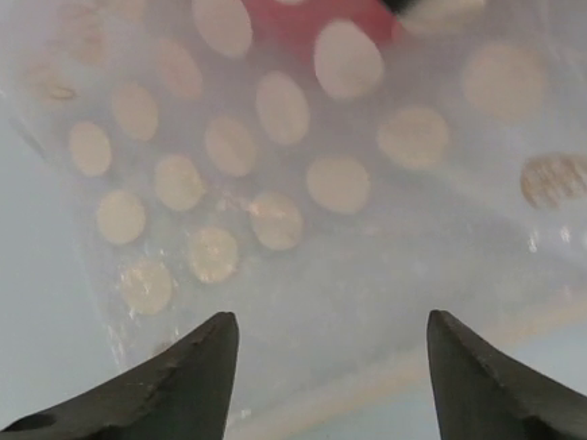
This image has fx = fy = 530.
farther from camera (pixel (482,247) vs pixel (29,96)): Pixel (29,96).
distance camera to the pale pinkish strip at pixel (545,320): 9.2 in.
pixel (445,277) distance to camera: 10.0 in.
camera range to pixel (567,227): 9.5 in.
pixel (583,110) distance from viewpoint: 10.2 in.
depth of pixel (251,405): 10.3 in.
